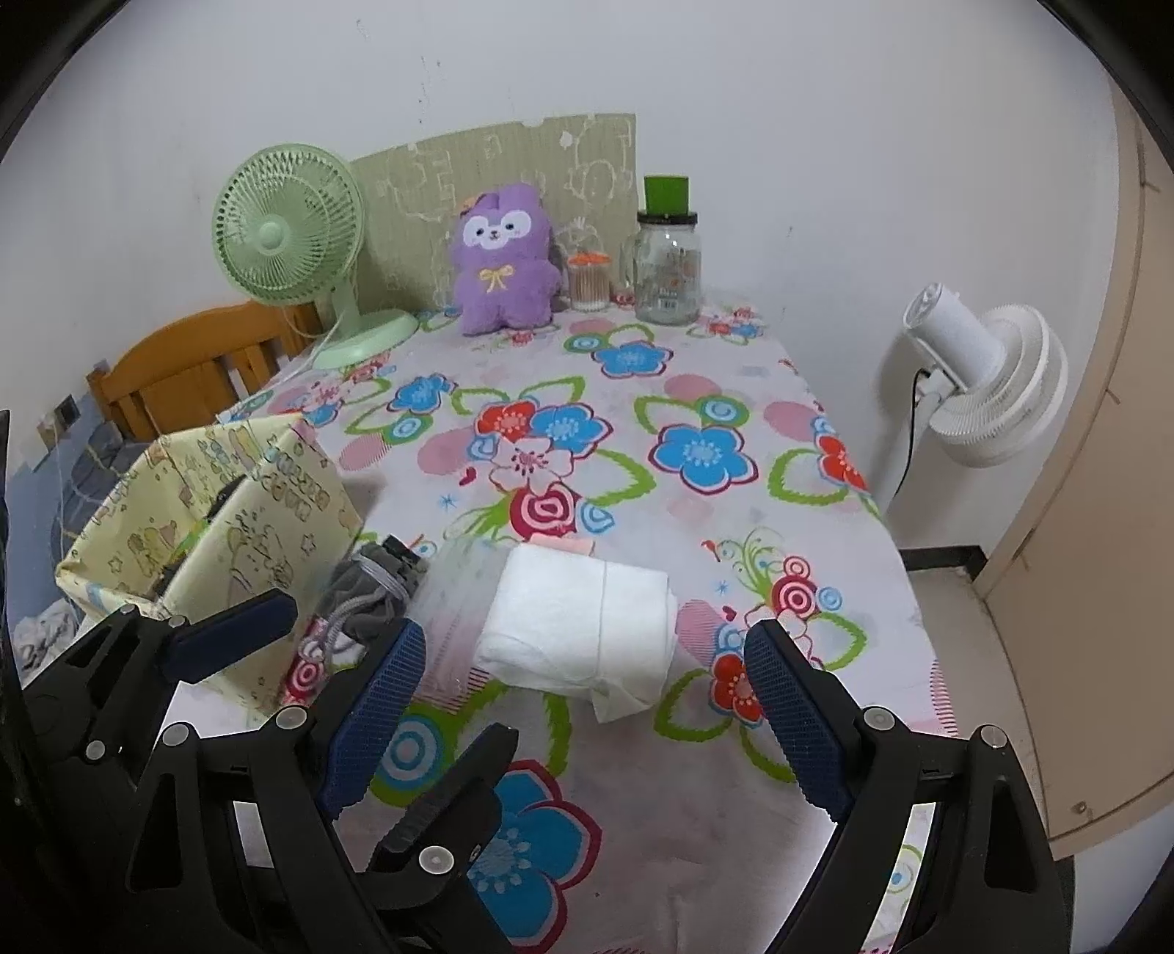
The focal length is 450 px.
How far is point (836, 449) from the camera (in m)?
0.33
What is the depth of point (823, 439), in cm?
33.6
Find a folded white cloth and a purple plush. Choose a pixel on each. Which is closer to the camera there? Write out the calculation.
Folded white cloth: pixel (580, 624), depth ≈ 20.0 cm
Purple plush: pixel (503, 265), depth ≈ 49.7 cm
Depths: 20.0 < 49.7
Closer: folded white cloth
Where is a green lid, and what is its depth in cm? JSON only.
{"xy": [667, 196], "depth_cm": 41.8}
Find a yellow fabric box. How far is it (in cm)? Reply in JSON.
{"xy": [279, 514], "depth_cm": 20.9}
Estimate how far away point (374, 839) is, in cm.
14.7
